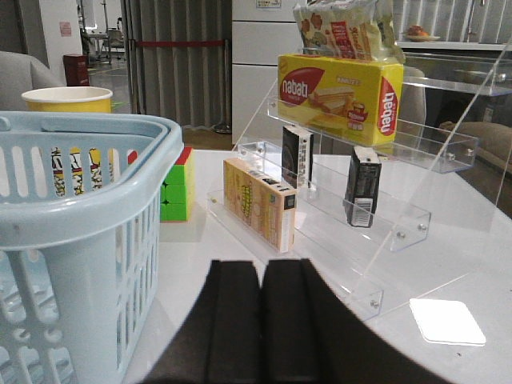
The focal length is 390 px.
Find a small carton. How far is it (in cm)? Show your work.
Position in the image: (344, 98)
Endpoints: (334, 134), (341, 58)
Apparent size = √((341 − 334)² + (134 − 58)²) = 76 px
Real size ≈ 9.2 cm
Depth = focal length × real size / apparent size = 390 × 9.2 / 76 = 47.2 cm
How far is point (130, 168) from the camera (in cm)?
25.4
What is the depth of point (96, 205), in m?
0.206
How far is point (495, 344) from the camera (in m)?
0.371
